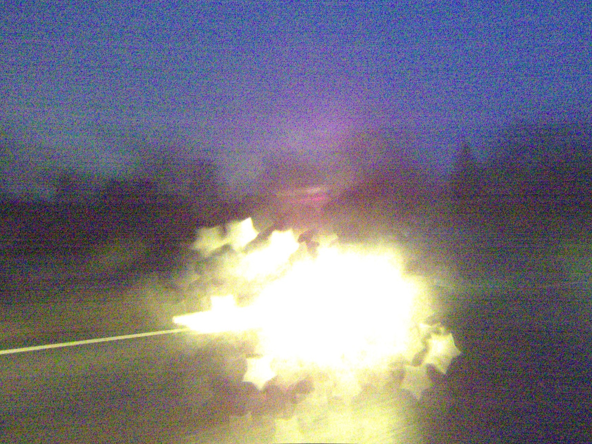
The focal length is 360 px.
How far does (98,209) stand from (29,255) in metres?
2.05

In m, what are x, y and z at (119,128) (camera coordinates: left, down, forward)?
(5.72, -2.93, 12.26)

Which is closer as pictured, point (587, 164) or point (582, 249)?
point (582, 249)

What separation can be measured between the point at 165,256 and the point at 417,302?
7457mm

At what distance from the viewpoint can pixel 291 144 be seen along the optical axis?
1454 centimetres

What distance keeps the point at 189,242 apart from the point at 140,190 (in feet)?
6.38

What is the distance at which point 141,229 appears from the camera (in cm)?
1027

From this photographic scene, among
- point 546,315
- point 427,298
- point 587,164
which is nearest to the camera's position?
point 427,298

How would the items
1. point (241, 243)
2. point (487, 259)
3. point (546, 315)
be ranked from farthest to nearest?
1. point (241, 243)
2. point (546, 315)
3. point (487, 259)

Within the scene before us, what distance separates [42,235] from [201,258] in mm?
3795

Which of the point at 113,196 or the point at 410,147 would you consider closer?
the point at 113,196

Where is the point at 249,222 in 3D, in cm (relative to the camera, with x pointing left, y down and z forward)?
(158, 2, 1251)

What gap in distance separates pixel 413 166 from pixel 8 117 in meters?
14.4

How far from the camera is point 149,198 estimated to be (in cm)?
1052

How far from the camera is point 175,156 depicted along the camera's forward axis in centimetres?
1189

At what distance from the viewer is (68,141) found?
31.0 ft

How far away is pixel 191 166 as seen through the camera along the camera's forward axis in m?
11.8

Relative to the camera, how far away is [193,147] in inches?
456

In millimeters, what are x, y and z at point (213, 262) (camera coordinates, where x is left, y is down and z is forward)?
(2165, 1023, 9796)

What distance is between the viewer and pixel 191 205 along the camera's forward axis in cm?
1204

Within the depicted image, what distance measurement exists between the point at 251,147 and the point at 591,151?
25482 mm

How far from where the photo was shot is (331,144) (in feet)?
60.4
